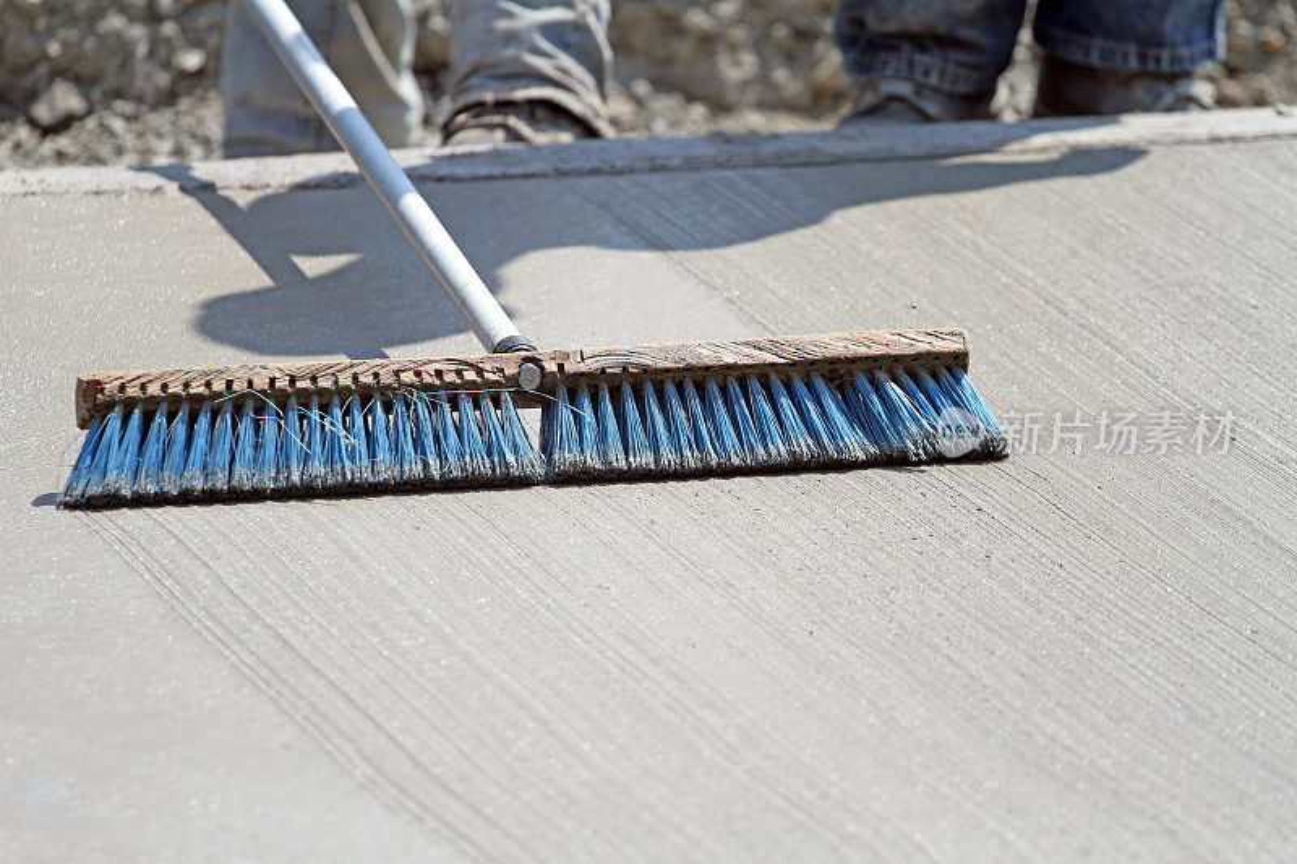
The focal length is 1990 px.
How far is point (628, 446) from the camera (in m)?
1.707
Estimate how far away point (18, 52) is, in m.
3.270
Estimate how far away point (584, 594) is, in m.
1.588
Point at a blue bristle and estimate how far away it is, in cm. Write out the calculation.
Location: (177, 449)
Edge pixels: (169, 493), (185, 399)
Size in pixels = √((185 − 169)² + (493 − 399)²) = 95 px
True size ≈ 8.0 cm
Distance from the camera = focal length × true size ÷ size in pixels = 1990 × 8.0 ÷ 95 = 167.6 cm
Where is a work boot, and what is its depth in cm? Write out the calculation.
Location: (1116, 91)
Edge pixels: (1036, 89), (1215, 94)
Size in pixels = √((1215 − 1036)² + (94 − 89)²) = 179 px
True size ≈ 23.0 cm
Distance from the camera = focal length × true size ÷ size in pixels = 1990 × 23.0 ÷ 179 = 255.7 cm
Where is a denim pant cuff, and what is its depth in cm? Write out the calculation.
Location: (1125, 52)
Edge pixels: (1036, 42), (1218, 59)
Size in pixels = √((1218 − 1036)² + (59 − 42)²) = 183 px
True size ≈ 22.9 cm
Distance from the camera = focal length × true size ÷ size in pixels = 1990 × 22.9 ÷ 183 = 249.0 cm
